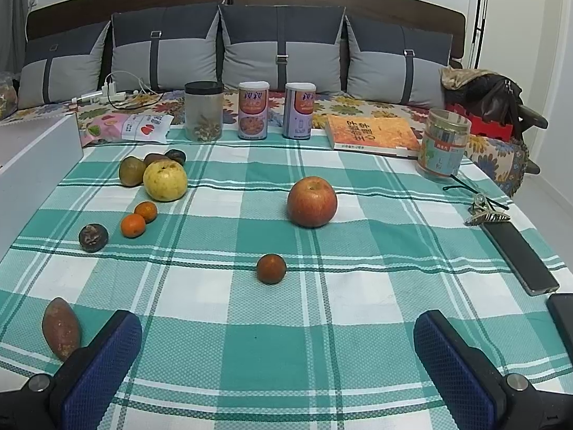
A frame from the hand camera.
### What width must the gripper clear to close on the red apple (cm)? Digits only.
6.5

### please estimate depth for the red apple
Give it in cm. Digits only.
40.5

### Tell me the distance from the viewpoint to the green checked cloth. Give it in cm. Digits only.
23.0

